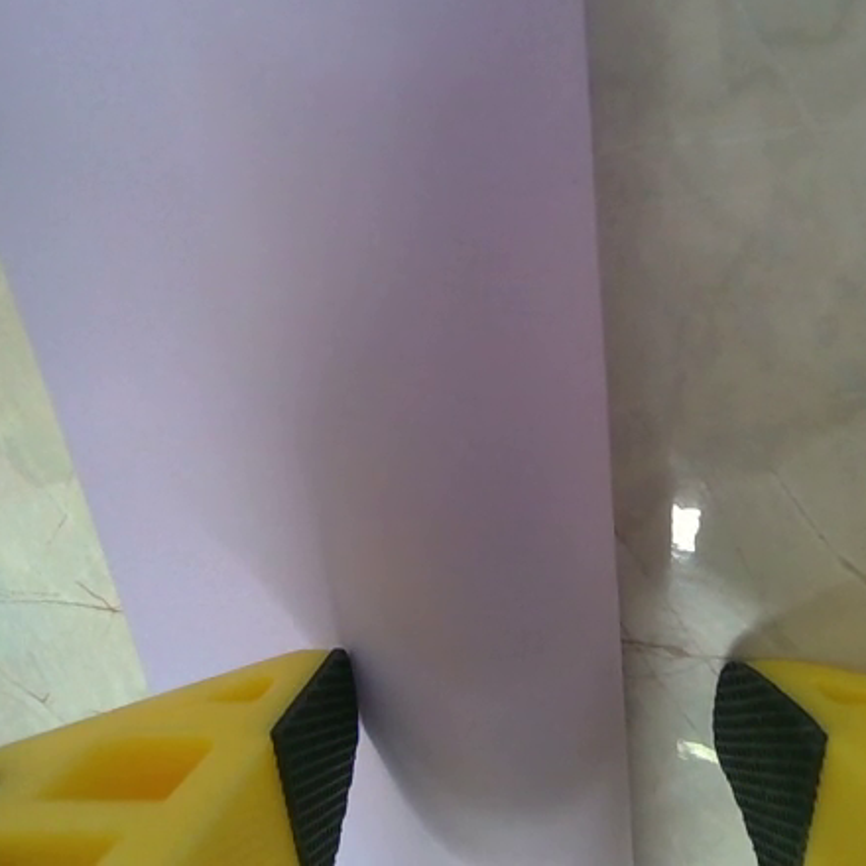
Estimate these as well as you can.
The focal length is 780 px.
**If I wanted my jaws lined up with the paper @ (309,315), how far would I slide sideways in centimeters? Answer in a sentence.**
That's 2.7 centimetres to the left.

**Estimate how much forward motion is left before the fingertips come level with the paper @ (309,315). I need it in centimeters. Tell me briefly.**
Roughly 1.6 centimetres.

